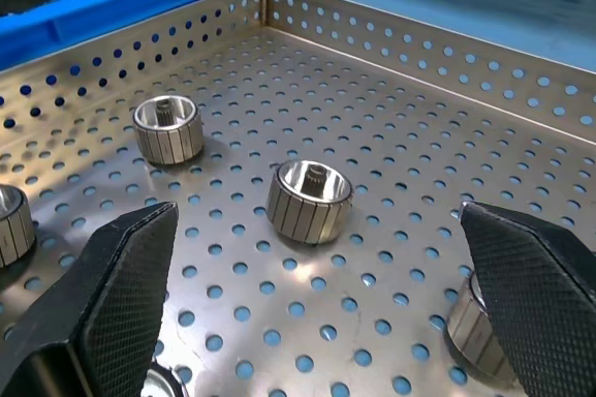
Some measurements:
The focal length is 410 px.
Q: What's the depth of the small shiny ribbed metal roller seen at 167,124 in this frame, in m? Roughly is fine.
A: Approx. 0.22 m.
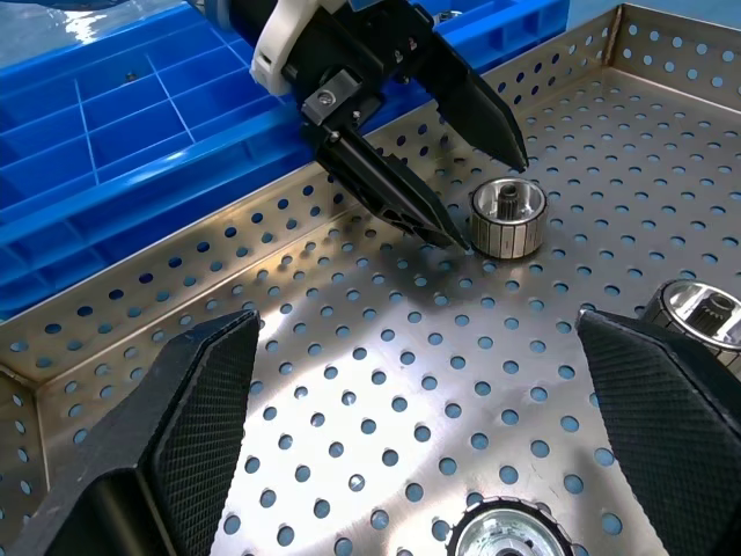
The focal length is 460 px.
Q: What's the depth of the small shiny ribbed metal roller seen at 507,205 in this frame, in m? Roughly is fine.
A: Approx. 0.21 m.
